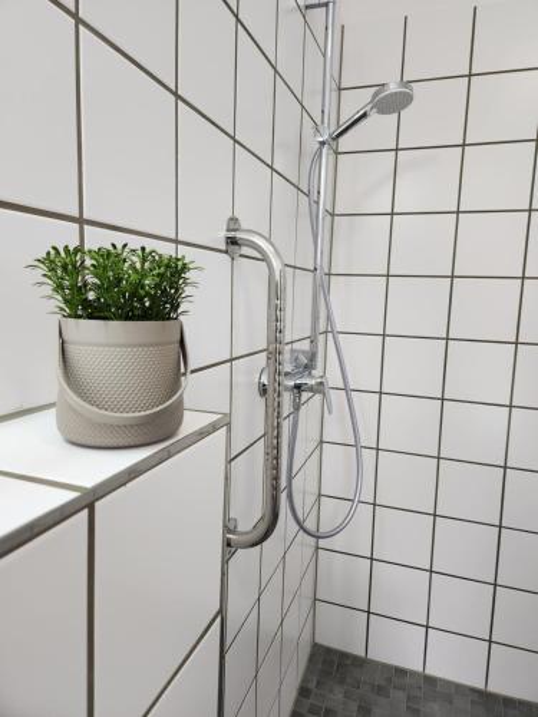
Check whether the white woven planter measures more than 5.4 cm from side to side. Format: JSON -> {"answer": true}
Which of these two is the bigger thing: the curved metal handle at column 271, row 380, the green plant leaves? Format: JSON -> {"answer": "curved metal handle"}
Find the distance between the green plant leaves and the camera. [cm] Format: JSON -> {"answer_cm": 55.8}
